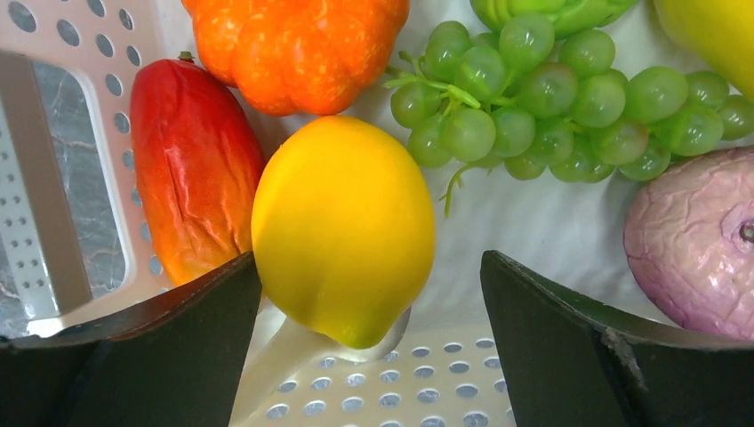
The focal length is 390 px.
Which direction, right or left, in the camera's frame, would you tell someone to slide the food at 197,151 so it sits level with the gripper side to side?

Right.

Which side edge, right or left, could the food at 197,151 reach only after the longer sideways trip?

Right.

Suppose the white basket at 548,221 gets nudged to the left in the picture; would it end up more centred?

Yes.

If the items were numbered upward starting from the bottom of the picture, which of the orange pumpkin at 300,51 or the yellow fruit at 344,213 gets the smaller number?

The yellow fruit.

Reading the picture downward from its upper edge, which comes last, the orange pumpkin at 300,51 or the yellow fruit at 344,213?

The yellow fruit.

